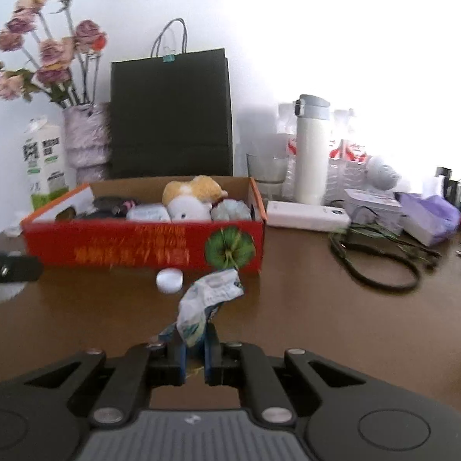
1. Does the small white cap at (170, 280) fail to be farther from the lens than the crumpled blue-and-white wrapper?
no
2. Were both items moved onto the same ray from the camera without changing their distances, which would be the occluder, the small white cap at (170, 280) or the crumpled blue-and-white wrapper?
the crumpled blue-and-white wrapper
